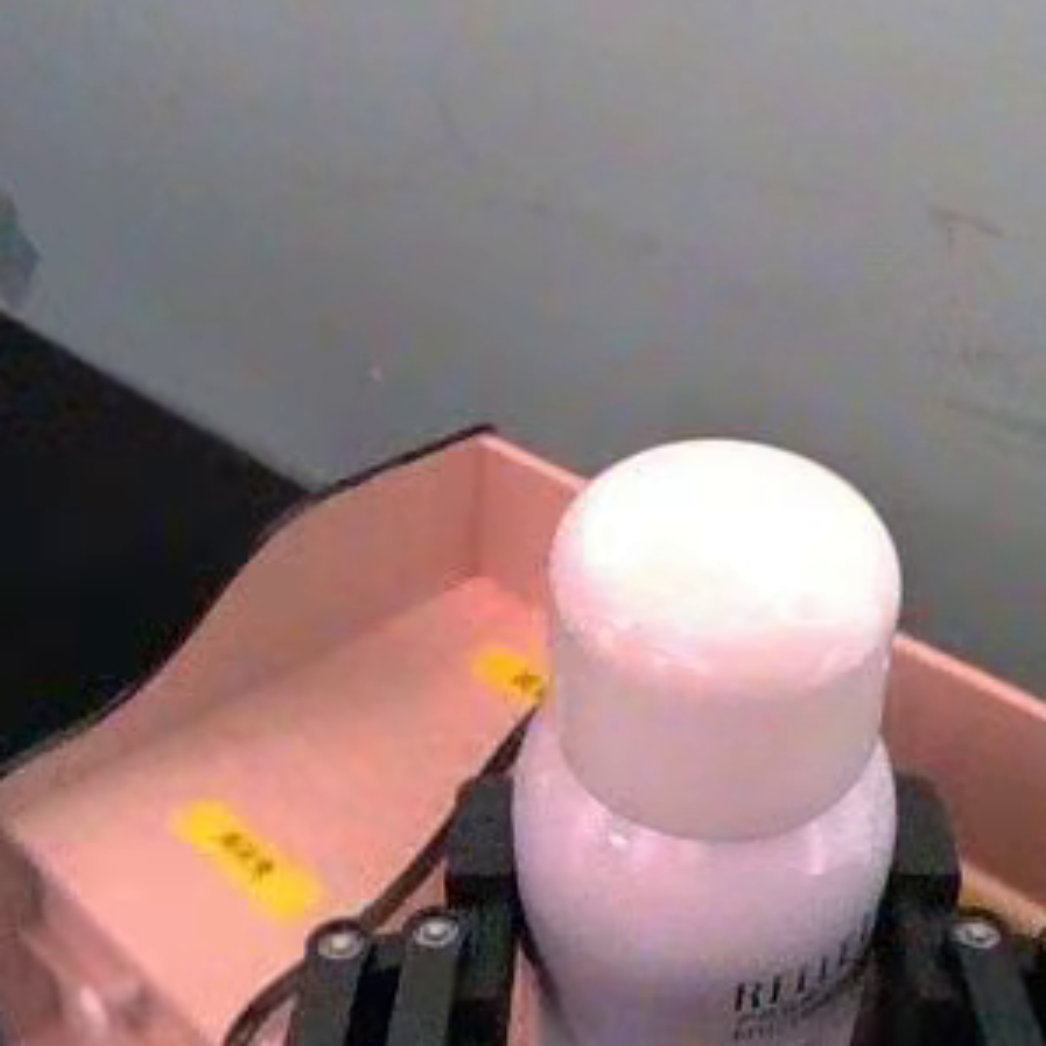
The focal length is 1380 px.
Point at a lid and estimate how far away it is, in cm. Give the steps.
Pixel: (722, 578)
Edges: (724, 442), (724, 837)
Span in the image = 837 - 442 = 395 px
True span: about 3.7 cm
Distance from the camera = focal length * true span / span in the image = 1380 * 3.7 / 395 = 12.9 cm
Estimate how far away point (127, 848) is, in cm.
35.3
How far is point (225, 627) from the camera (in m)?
0.40
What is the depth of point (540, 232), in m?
0.54
